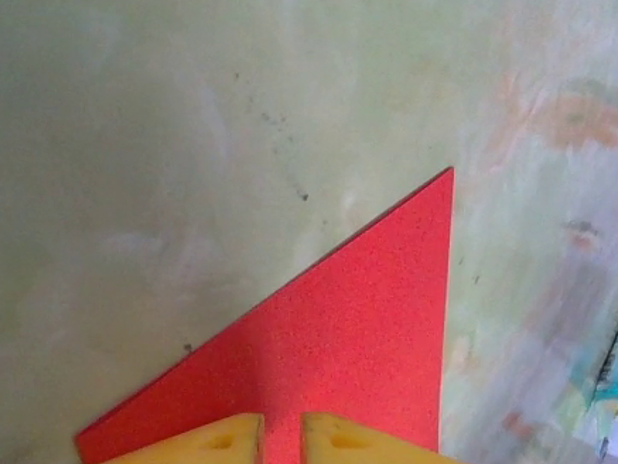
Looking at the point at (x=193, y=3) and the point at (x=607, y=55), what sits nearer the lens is the point at (x=193, y=3).
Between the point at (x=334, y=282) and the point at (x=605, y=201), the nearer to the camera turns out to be the point at (x=334, y=282).
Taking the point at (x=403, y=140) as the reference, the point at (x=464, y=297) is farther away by 50 millimeters.
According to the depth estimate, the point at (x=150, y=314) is 71 millimeters from the camera.
